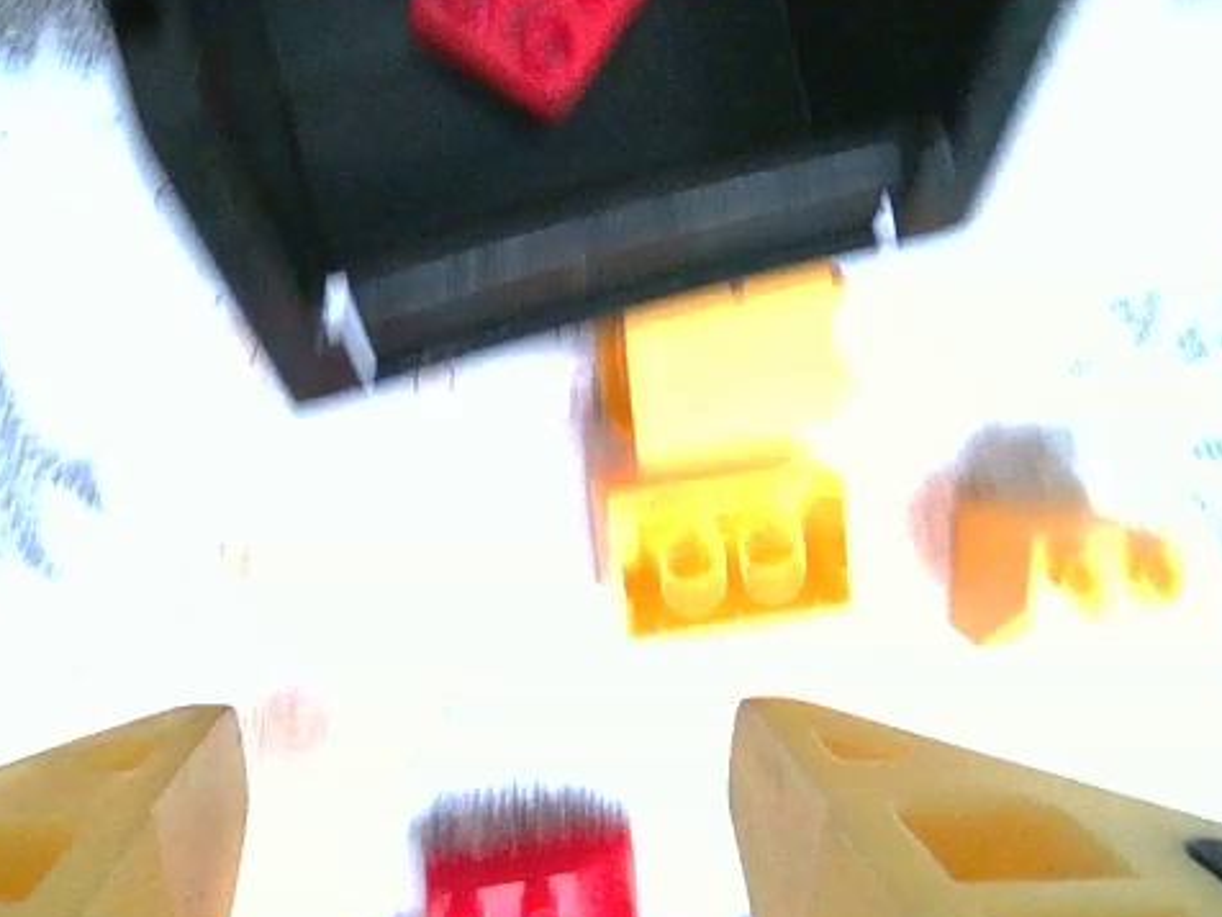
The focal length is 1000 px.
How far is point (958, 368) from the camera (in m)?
0.21
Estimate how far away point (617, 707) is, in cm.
22.3
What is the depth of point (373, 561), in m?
0.21
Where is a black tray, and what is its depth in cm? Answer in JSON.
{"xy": [617, 255], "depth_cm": 16.0}
